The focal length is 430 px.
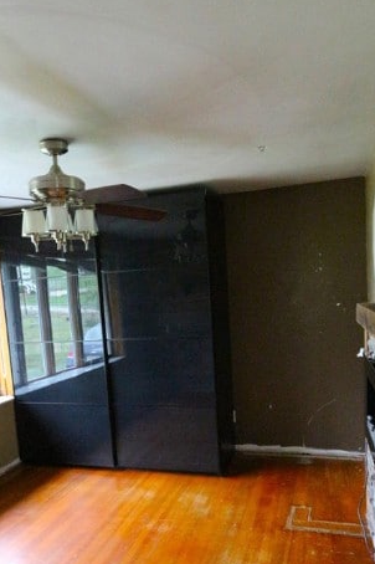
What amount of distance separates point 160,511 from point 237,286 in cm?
204

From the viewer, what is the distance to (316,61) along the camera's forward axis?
1717mm

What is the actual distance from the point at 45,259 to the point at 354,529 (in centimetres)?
320

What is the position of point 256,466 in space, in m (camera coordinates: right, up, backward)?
(0.61, -1.64, -3.62)

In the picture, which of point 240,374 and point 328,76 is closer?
point 328,76

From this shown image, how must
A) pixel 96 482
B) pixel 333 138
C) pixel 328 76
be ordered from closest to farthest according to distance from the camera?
pixel 328 76, pixel 333 138, pixel 96 482

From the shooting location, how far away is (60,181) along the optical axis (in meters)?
2.22

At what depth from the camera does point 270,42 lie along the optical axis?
157cm

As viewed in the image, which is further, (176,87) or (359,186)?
(359,186)

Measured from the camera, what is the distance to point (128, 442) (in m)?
3.69

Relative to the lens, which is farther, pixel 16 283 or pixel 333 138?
pixel 16 283

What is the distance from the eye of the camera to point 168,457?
3589mm

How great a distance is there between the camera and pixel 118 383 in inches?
146

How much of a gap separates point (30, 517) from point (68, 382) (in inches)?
46.7

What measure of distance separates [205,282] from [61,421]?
186 centimetres

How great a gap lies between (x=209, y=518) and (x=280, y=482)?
2.52ft

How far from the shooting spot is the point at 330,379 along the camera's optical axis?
12.3ft

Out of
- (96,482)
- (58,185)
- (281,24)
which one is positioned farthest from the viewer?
(96,482)

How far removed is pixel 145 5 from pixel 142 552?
267 centimetres

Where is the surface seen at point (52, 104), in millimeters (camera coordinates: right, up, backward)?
(-557, 714, -1935)

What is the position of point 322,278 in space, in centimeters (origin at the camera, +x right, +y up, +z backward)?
(118, 0, -380)

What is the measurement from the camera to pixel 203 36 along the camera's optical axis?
4.97 ft

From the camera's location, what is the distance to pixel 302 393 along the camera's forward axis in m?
3.82
